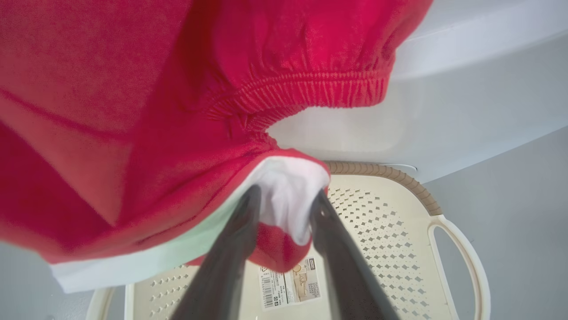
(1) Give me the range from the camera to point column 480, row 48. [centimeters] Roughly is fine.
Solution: 10 centimeters from the camera.
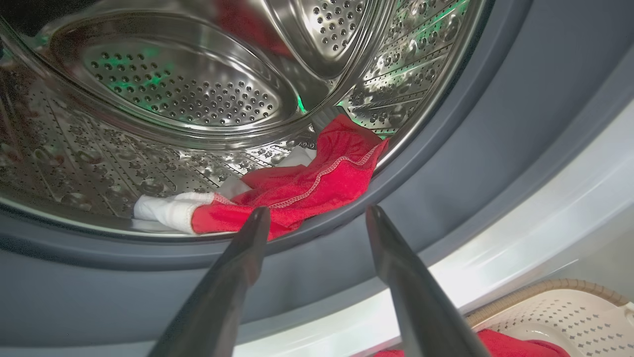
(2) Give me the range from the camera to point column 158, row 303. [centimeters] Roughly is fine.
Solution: 18 centimeters from the camera.
